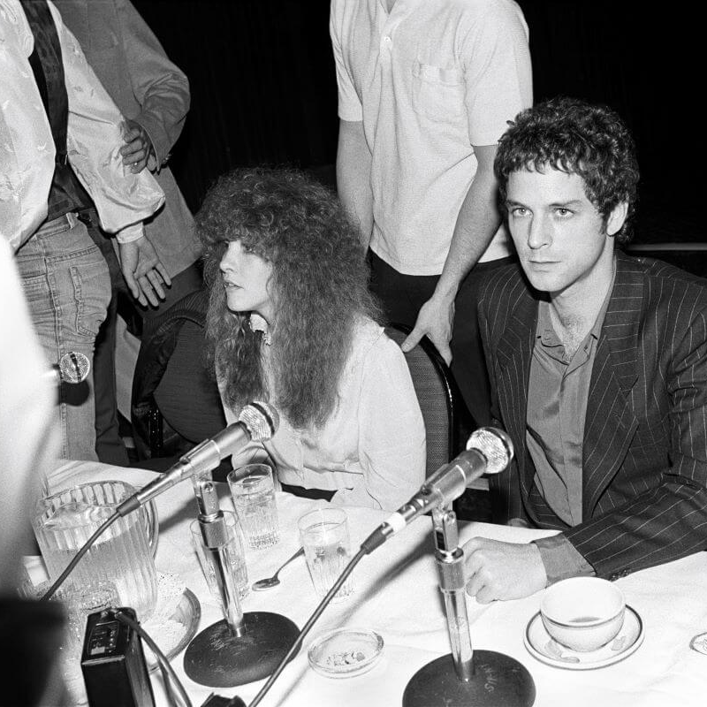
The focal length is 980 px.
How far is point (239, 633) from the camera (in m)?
1.385
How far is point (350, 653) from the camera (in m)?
1.372
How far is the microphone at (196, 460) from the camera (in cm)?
125.4
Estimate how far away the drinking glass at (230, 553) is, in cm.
156.7
